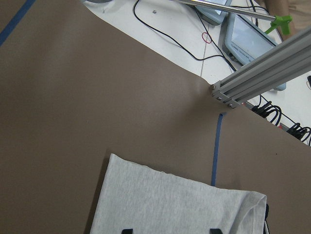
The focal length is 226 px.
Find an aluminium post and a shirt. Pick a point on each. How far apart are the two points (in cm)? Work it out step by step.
Aluminium post: at (262, 73), depth ≈ 40.3 cm
Shirt: at (170, 205), depth ≈ 35.4 cm
Gap in the image plane ≈ 27.3 cm
Depth gap = 40.3 − 35.4 = 4.9 cm
Total distance = √(gap in the image plane² + depth gap²) = √(27.3² + 4.9²) = 27.7 cm
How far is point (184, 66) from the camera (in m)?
0.638
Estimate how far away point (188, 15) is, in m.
0.725
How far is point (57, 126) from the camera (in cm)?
31.1
